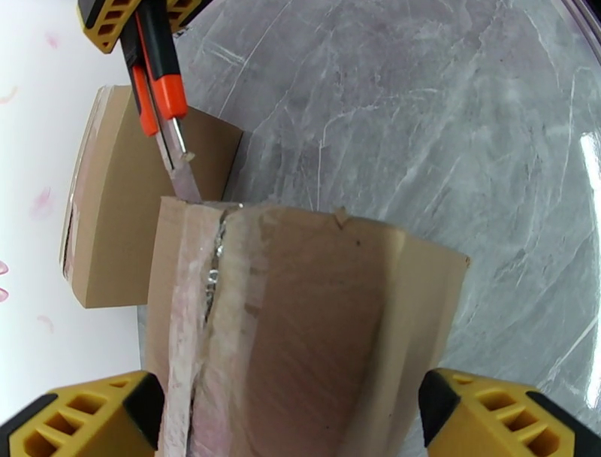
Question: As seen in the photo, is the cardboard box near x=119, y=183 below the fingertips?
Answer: no

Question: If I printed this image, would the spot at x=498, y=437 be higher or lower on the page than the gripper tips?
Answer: lower

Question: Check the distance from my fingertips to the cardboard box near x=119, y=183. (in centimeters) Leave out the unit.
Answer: 26.8

